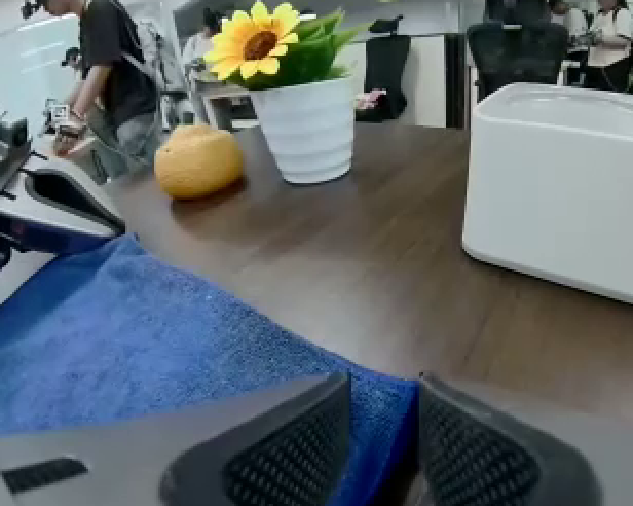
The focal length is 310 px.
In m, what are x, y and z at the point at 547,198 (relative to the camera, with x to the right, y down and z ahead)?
(0.106, -0.024, 0.117)

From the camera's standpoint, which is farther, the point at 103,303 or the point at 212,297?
the point at 103,303

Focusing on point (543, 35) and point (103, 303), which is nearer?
point (103, 303)

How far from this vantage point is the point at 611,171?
0.09m

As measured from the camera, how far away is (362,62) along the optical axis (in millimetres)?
2459

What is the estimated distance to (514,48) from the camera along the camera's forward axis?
3.633 feet

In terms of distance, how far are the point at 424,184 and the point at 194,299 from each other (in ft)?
0.69

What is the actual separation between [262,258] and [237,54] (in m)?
0.19

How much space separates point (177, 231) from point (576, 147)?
298 millimetres

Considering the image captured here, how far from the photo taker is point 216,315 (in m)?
0.16

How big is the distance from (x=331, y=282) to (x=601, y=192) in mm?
147

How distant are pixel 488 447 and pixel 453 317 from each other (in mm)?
77

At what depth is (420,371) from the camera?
0.394 feet

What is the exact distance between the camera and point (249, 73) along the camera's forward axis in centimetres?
22.7

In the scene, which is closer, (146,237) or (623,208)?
(623,208)

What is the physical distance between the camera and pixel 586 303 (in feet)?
0.39

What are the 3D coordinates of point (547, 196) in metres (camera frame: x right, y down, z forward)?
(0.106, -0.025, 0.117)

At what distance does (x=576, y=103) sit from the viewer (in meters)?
0.13

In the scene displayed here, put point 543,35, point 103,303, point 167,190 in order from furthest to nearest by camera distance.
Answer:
point 543,35 > point 167,190 > point 103,303

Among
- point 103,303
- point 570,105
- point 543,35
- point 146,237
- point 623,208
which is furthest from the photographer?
point 543,35

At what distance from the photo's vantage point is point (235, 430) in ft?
0.25

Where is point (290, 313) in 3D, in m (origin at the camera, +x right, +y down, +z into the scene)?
(-0.014, 0.032, 0.166)

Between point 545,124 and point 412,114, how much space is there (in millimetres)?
2708
